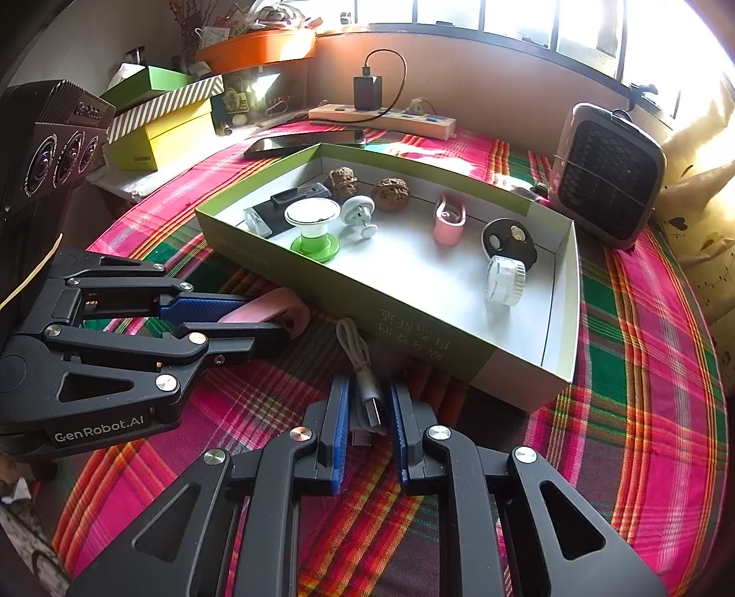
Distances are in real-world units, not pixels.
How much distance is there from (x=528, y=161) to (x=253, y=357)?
45.9 centimetres

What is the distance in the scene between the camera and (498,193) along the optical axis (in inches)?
7.45

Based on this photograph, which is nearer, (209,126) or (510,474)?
(510,474)

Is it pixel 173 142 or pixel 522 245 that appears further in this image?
pixel 173 142

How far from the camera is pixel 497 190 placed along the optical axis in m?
0.188

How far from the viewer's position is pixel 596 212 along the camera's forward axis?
0.197m

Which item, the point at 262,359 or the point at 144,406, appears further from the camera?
the point at 262,359

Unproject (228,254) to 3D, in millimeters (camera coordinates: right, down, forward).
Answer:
(-92, -36, 172)

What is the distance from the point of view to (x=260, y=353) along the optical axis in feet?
0.408

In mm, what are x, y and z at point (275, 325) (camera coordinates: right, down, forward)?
(-41, 8, 125)

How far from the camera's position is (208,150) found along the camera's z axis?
1.277ft

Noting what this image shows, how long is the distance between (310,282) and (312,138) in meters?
0.287

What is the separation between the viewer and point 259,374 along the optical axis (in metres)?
0.132

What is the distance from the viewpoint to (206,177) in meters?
0.290

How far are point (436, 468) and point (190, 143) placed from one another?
58.1cm

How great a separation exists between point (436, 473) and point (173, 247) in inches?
9.80

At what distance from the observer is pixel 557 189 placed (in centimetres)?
21.8
